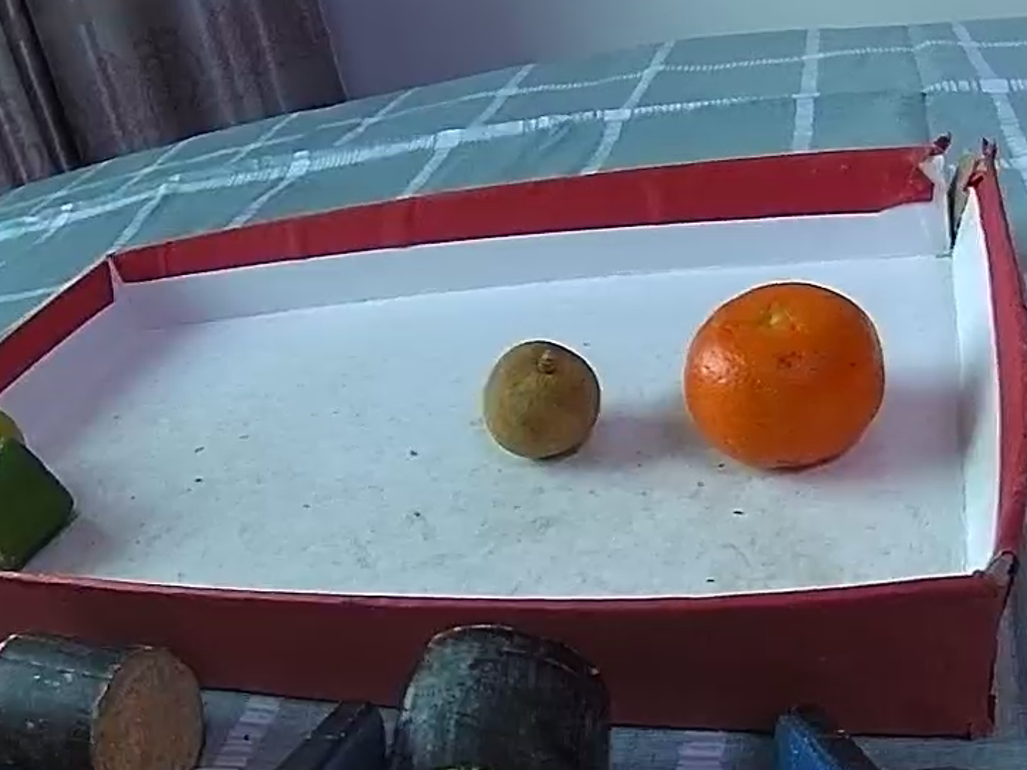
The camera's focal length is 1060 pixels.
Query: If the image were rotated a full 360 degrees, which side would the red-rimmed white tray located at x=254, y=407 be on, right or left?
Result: left
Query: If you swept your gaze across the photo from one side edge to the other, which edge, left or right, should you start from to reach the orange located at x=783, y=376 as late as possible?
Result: left
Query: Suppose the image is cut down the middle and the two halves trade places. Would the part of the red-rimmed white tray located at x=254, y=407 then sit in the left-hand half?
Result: no
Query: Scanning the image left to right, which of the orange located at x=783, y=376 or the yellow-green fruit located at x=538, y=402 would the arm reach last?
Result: the orange
